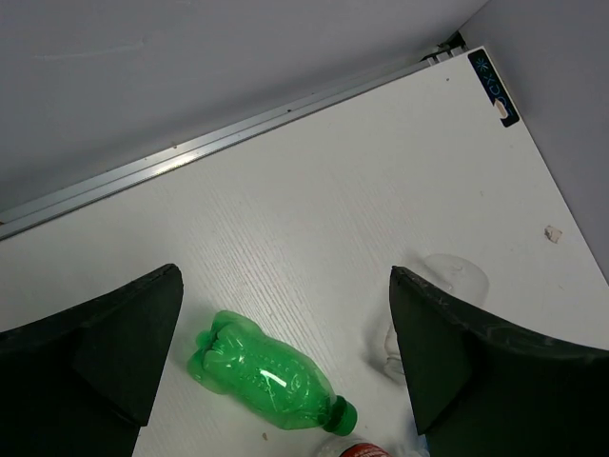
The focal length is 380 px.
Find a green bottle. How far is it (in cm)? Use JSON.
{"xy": [240, 362], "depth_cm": 28.1}
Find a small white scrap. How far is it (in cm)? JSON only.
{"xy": [553, 233], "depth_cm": 49.2}
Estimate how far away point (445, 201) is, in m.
0.442
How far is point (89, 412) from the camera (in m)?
0.085
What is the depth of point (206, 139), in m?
0.377
